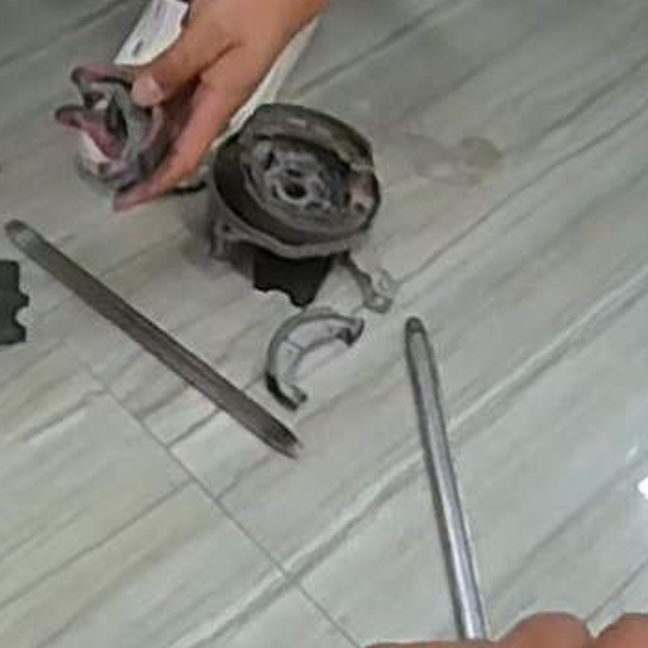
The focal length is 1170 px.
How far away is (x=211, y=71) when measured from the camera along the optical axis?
0.687 meters

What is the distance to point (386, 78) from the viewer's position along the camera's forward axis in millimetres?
1022

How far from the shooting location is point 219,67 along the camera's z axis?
68.7cm

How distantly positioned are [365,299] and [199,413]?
161mm

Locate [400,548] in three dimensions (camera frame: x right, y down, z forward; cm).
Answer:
(5.0, 14.7, 75.5)

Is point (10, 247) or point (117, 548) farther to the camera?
point (10, 247)

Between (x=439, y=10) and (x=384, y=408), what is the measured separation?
1.431ft

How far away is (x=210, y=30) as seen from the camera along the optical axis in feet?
2.237

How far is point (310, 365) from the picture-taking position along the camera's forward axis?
0.829 metres

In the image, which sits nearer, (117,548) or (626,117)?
(117,548)

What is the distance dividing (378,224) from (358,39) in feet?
0.689

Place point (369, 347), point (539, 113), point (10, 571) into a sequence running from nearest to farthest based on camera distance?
point (10, 571) < point (369, 347) < point (539, 113)

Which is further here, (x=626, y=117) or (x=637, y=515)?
(x=626, y=117)

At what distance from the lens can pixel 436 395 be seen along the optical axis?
2.713ft

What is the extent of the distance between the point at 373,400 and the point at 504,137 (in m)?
0.292

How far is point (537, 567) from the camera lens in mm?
747

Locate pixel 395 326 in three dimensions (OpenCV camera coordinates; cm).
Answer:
(5.2, 0.3, 86.1)

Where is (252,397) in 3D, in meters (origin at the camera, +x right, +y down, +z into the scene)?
(-0.050, 0.052, 0.816)

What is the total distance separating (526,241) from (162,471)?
1.129ft

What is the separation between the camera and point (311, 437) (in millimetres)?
797

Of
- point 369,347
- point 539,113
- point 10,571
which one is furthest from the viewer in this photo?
point 539,113

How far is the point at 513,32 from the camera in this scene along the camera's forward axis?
1.075 m
